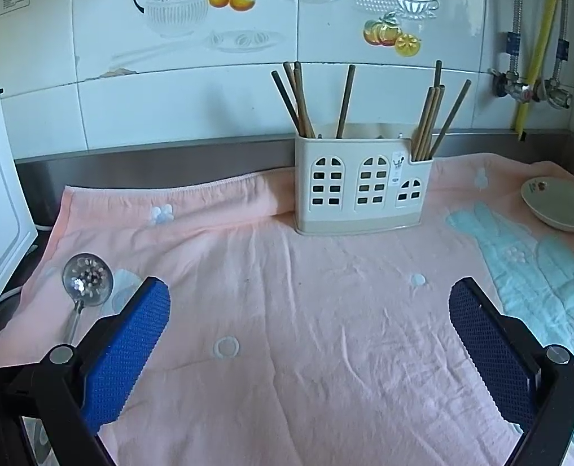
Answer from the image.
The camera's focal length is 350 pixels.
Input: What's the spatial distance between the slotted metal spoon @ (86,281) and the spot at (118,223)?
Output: Straight line: 14.9 cm.
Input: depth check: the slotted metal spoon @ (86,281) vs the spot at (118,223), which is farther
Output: The spot at (118,223) is the farther one.
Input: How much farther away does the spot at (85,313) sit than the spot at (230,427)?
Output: 9.4 cm more distance.
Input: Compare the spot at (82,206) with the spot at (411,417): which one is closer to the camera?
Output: The spot at (411,417) sits closer.
